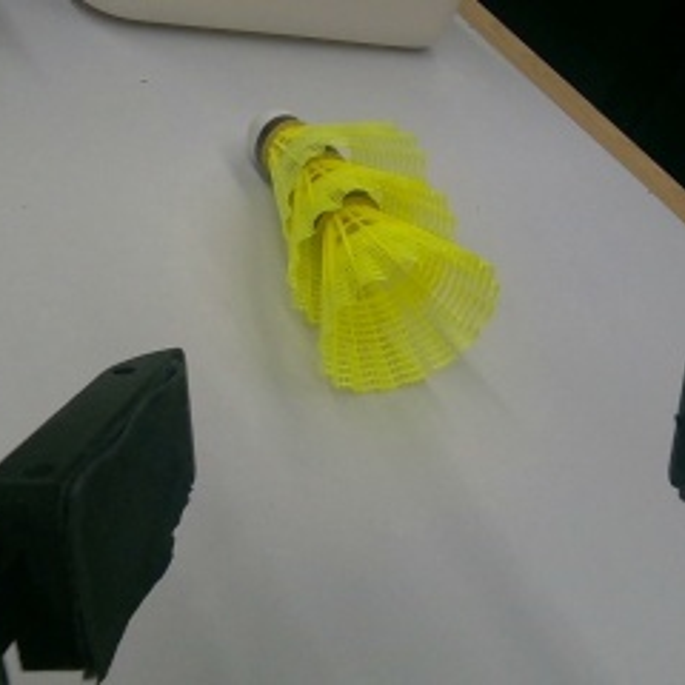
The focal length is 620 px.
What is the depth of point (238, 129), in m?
0.289
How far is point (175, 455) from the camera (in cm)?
9.0
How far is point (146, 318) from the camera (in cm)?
20.6
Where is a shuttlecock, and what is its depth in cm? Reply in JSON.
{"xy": [395, 292], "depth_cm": 22.7}
